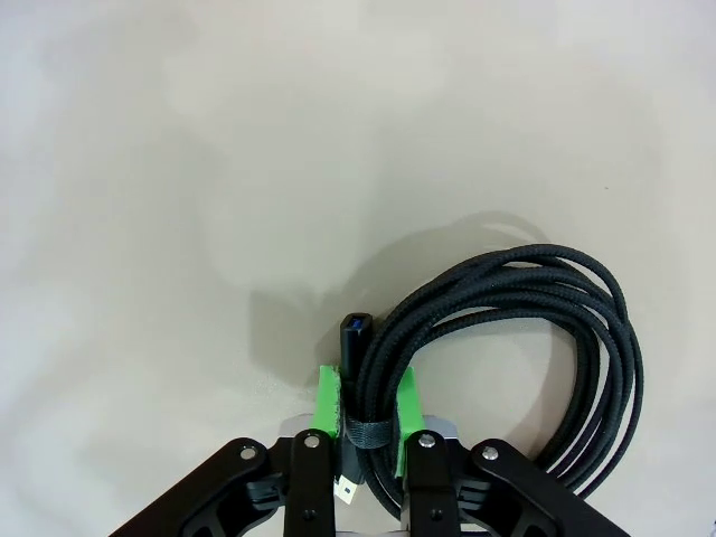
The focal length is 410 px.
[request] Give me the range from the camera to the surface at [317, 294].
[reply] About 15.5 centimeters.
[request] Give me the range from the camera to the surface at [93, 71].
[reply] About 13.6 centimeters.
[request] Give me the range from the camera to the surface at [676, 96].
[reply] About 13.6 centimeters.
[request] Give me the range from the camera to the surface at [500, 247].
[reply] About 15.1 centimeters.
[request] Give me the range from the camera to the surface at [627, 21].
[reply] About 13.0 centimeters.
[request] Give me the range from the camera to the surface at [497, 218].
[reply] About 14.9 centimeters.
